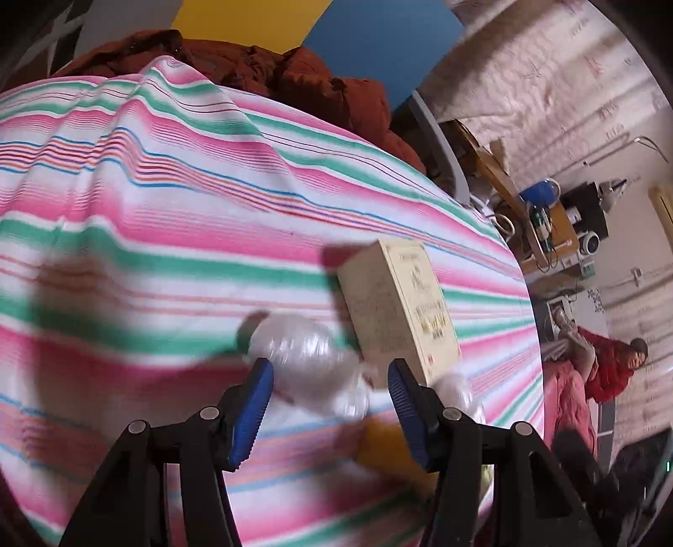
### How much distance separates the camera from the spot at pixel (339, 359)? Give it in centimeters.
12.2 cm.

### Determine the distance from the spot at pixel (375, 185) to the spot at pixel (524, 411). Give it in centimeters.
44.9 cm.

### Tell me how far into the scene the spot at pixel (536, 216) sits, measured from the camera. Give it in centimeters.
115.6 cm.

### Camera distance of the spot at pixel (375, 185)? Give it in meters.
0.253 m.

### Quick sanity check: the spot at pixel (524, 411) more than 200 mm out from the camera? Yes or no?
Yes.

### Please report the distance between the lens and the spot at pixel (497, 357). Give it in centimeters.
30.7 cm.

